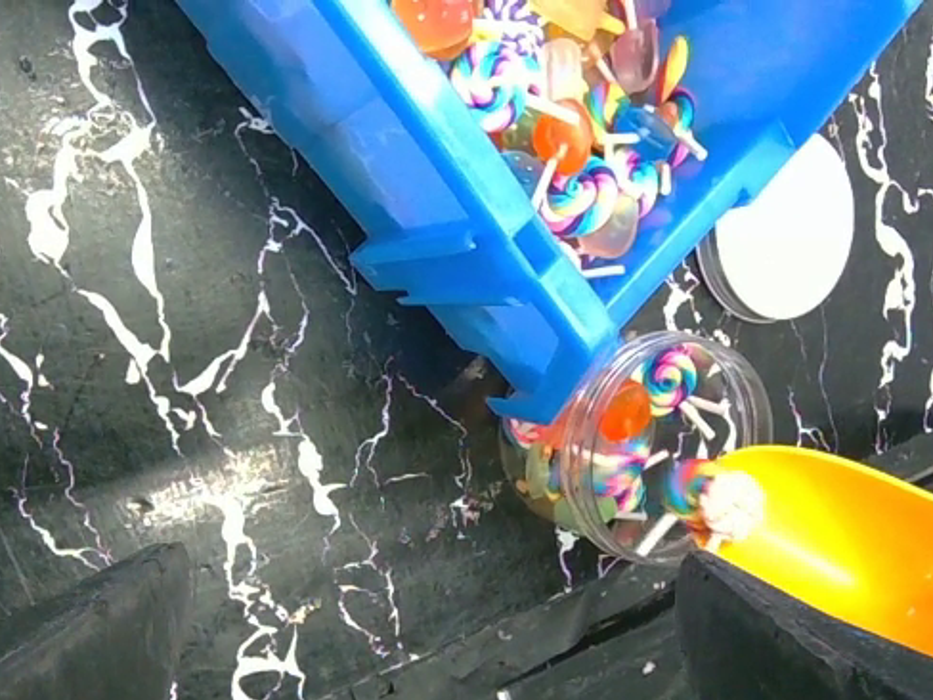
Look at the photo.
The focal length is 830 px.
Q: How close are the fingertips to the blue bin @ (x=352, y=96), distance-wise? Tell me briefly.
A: Close to 12.7 centimeters.
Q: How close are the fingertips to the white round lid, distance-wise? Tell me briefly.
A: Close to 28.2 centimeters.
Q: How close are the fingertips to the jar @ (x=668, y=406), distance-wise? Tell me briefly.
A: Close to 17.3 centimeters.
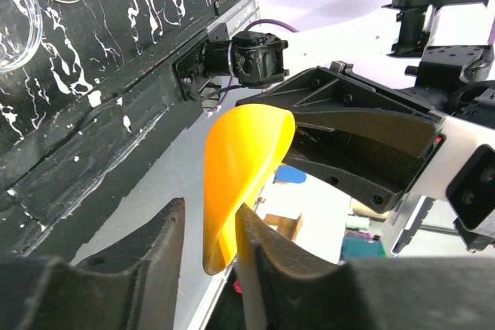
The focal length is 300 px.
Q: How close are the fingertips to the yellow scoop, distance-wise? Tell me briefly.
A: Close to 4.1 centimeters.
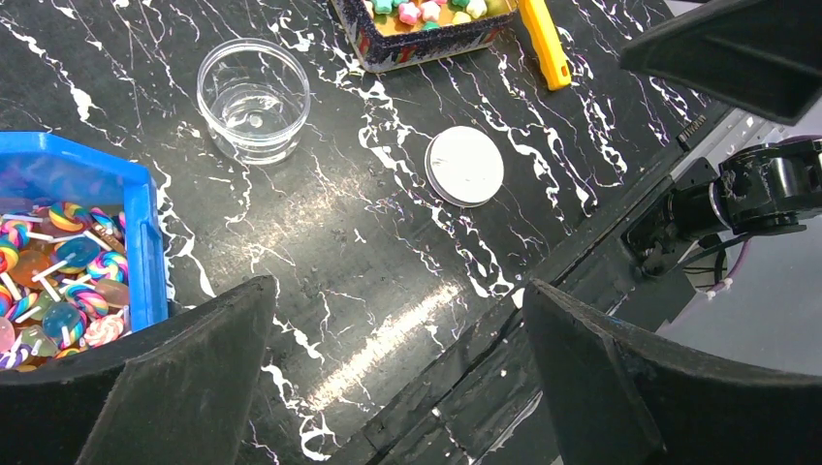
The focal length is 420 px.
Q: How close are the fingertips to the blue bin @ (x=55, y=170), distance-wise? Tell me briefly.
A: Close to 22.2 centimeters.
